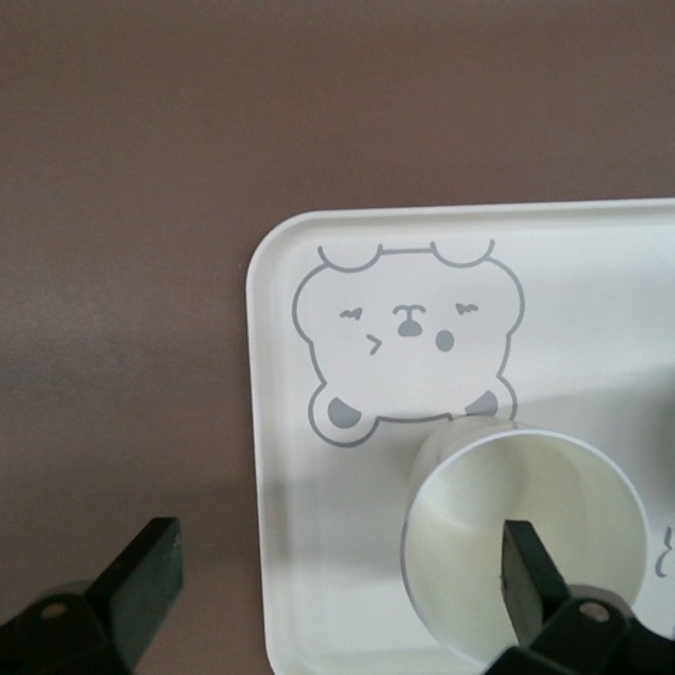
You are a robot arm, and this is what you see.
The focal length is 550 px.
How far the fingers are from the tray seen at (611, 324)? Roughly is fine. -> about 16 centimetres
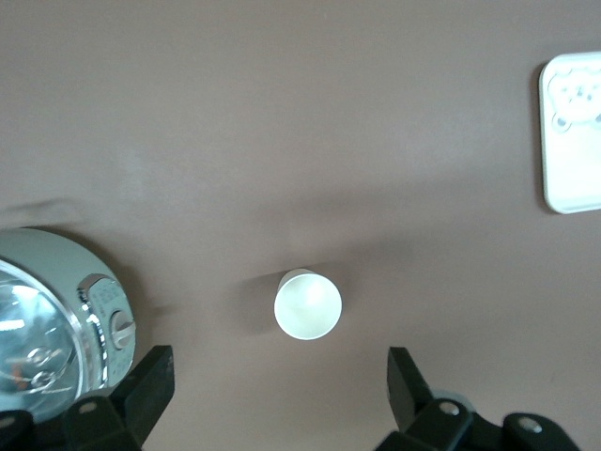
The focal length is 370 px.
How far the fingers are from the white IKEA cup? Roughly is fine. -> about 25 centimetres
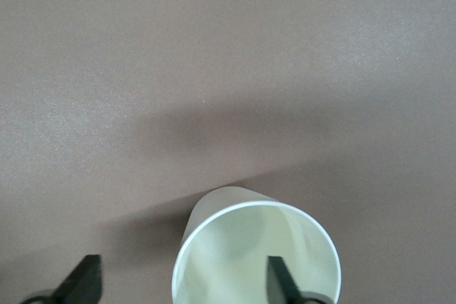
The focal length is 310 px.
How far the fingers are from the white IKEA cup? Roughly is fine. -> about 7 centimetres
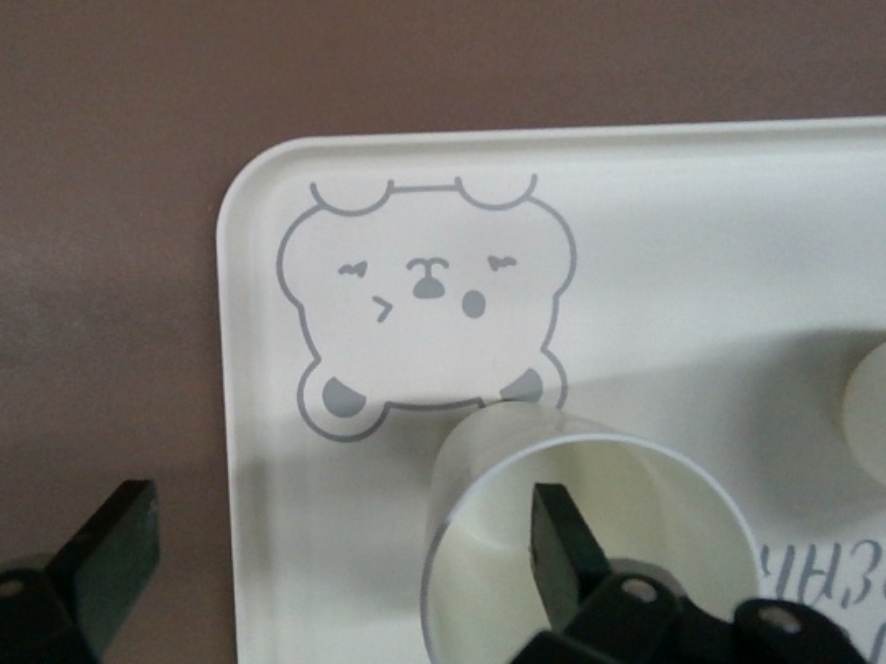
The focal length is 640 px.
How far the fingers are from the tray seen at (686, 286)? Roughly is fine. -> about 14 centimetres
